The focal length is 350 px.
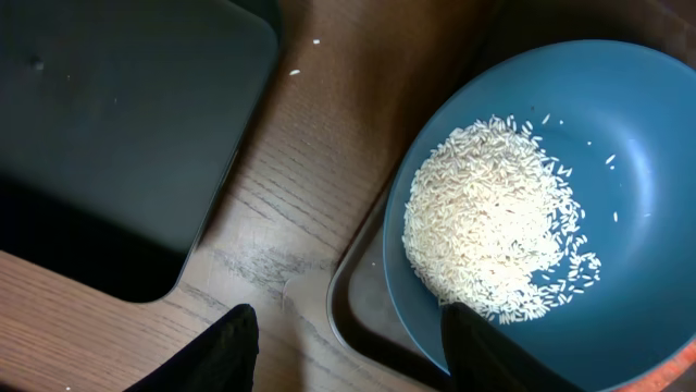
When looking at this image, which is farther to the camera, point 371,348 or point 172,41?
point 371,348

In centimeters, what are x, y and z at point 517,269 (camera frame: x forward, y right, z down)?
(23.5, 11.1, 4.9)

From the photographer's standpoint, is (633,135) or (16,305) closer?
(633,135)

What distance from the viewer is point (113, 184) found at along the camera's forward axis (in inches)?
8.71

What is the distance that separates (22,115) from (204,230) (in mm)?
126

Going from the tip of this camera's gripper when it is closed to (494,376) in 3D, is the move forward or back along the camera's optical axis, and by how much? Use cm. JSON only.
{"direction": "back", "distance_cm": 3.1}

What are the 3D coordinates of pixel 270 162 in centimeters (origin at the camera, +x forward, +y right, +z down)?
(22.3, -5.1, -2.1)

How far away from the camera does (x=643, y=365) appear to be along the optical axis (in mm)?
207

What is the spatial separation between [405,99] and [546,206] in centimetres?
11.4

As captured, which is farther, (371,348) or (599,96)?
(371,348)

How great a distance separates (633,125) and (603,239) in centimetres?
7.5

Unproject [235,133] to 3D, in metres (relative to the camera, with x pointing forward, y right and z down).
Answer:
(0.217, -0.071, -0.039)

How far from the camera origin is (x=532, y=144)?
0.721 ft

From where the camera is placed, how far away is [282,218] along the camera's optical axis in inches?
9.11

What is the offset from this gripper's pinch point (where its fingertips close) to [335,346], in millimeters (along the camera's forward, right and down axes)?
(157, -10, 74)

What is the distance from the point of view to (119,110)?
21.2 cm

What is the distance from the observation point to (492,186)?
0.219 meters

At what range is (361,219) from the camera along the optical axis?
9.16 inches

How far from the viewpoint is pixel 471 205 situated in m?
0.221

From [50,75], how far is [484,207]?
0.274 meters

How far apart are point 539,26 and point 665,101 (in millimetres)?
79

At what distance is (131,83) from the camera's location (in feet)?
0.686

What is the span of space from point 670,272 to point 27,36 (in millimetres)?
408

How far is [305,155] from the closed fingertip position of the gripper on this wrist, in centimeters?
14.4

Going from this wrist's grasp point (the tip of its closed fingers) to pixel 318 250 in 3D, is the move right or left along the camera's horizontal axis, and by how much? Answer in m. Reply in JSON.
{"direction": "left", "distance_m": 0.021}
